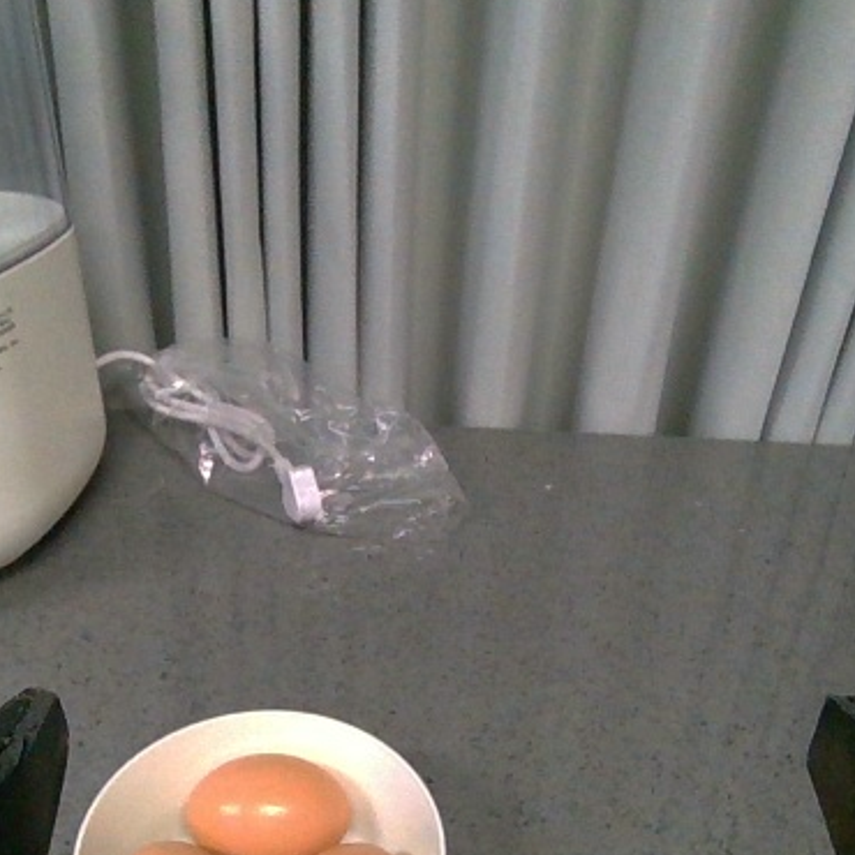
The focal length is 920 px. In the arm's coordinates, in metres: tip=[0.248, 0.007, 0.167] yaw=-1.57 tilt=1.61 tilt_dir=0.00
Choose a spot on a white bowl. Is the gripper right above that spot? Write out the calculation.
White bowl: pixel (139, 807)
Going straight down, the gripper lands: below the image
Gap right in the image ~ -0.083 m
Gap up in the image ~ 0.156 m
Image right, in the arm's axes = (cos(yaw), sin(yaw)) = (cos(-1.57), sin(-1.57)) = (0.001, -1.000)
Image up, in the arm's axes = (-sin(yaw), cos(yaw)) = (1.000, 0.001)
Move = gap right * image right + gap up * image up = -0.083 * (0.001, -1.000) + 0.156 * (1.000, 0.001) = (0.156, 0.083) m
New position = tip + move = (0.248, 0.007) + (0.156, 0.083) = (0.404, 0.090) m
Length of the move = sqrt(0.156**2 + 0.083**2) = 0.177 m
Lined up (within 0.02 m)? 0.177 >= 0.02, so no
